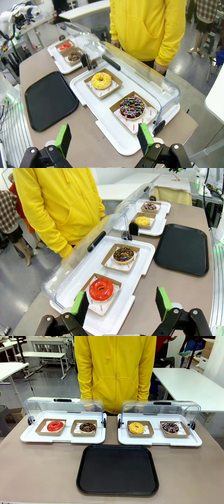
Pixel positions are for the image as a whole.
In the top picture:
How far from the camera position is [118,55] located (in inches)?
18.44

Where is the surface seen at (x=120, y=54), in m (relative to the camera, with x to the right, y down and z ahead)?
(0.032, -0.119, 0.471)

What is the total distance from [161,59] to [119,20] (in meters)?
0.29

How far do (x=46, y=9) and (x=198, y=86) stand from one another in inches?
136.49

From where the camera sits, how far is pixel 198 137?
1009 mm

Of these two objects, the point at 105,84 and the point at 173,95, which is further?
the point at 105,84

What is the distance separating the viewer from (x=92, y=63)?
0.66 meters

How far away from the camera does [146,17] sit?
1.544 feet

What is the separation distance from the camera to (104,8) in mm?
1350

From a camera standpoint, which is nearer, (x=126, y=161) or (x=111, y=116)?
(x=126, y=161)

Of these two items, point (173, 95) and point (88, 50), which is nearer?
point (173, 95)

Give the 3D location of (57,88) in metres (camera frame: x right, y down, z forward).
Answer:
(-0.290, 0.010, 0.637)

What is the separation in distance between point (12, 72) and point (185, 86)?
2.75 m

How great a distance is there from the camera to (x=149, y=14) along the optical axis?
455mm

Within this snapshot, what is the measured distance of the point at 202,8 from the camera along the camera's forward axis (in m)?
1.35

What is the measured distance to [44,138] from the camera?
45.1cm

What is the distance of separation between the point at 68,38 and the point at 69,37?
36 mm
